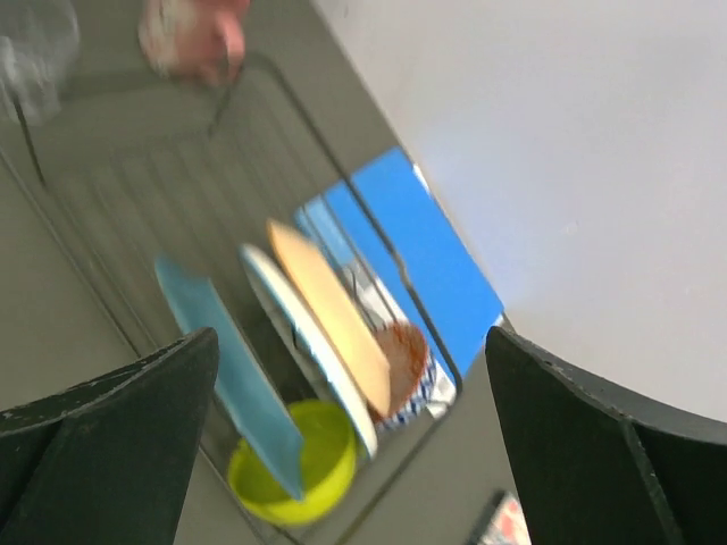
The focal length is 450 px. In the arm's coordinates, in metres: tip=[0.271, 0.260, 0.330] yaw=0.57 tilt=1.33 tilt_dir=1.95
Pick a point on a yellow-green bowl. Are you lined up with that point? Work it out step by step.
Yellow-green bowl: at (327, 479)
Spot straight below the gripper: (129, 408)
Error right in the picture ≈ 0.123 m
Error up in the picture ≈ -0.054 m
Picture right, in the arm's axes = (cos(yaw), sin(yaw)) = (cos(0.57), sin(0.57)) = (0.842, 0.540)
Picture up, in the arm's axes = (-sin(yaw), cos(yaw)) = (-0.540, 0.842)
Move = error right × picture right + error up × picture up = 0.123 × (0.842, 0.540) + (-0.054) × (-0.540, 0.842) = (0.133, 0.021) m
Goal = tip + move = (0.271, 0.260) + (0.133, 0.021) = (0.404, 0.281) m
Distance to move = √(0.133² + 0.021²) = 0.135 m
Lined up (within 0.02 m)? 0.135 ≥ 0.02, so no
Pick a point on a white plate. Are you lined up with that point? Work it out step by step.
White plate: at (301, 329)
Spot straight below the gripper: (129, 408)
Error right in the picture ≈ 0.055 m
Error up in the picture ≈ 0.039 m
Picture right, in the arm's axes = (cos(yaw), sin(yaw)) = (cos(0.57), sin(0.57)) = (0.842, 0.540)
Picture up, in the arm's axes = (-sin(yaw), cos(yaw)) = (-0.540, 0.842)
Move = error right × picture right + error up × picture up = 0.055 × (0.842, 0.540) + 0.039 × (-0.540, 0.842) = (0.025, 0.063) m
Goal = tip + move = (0.271, 0.260) + (0.025, 0.063) = (0.296, 0.323) m
Distance to move = √(0.025² + 0.063²) = 0.068 m
Lined up (within 0.02 m)? 0.068 ≥ 0.02, so no
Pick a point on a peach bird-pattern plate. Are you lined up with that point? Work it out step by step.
Peach bird-pattern plate: at (331, 320)
Spot straight below the gripper: (129, 408)
Error right in the picture ≈ 0.085 m
Error up in the picture ≈ 0.053 m
Picture right, in the arm's axes = (cos(yaw), sin(yaw)) = (cos(0.57), sin(0.57)) = (0.842, 0.540)
Picture up, in the arm's axes = (-sin(yaw), cos(yaw)) = (-0.540, 0.842)
Move = error right × picture right + error up × picture up = 0.085 × (0.842, 0.540) + 0.053 × (-0.540, 0.842) = (0.043, 0.091) m
Goal = tip + move = (0.271, 0.260) + (0.043, 0.091) = (0.314, 0.351) m
Distance to move = √(0.043² + 0.091²) = 0.101 m
Lined up (within 0.02 m)? 0.101 ≥ 0.02, so no
